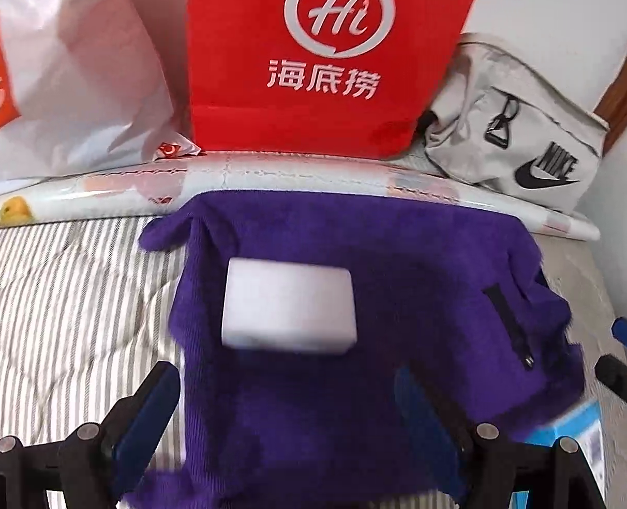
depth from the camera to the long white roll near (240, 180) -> Around 23 centimeters.
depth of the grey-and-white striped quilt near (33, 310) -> Around 17 centimeters.
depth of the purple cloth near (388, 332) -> Around 23 centimeters.
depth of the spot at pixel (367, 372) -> Around 20 centimeters.
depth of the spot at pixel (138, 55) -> Around 19 centimeters.
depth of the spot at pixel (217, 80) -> Around 23 centimeters.
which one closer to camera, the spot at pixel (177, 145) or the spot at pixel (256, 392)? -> The spot at pixel (256, 392).
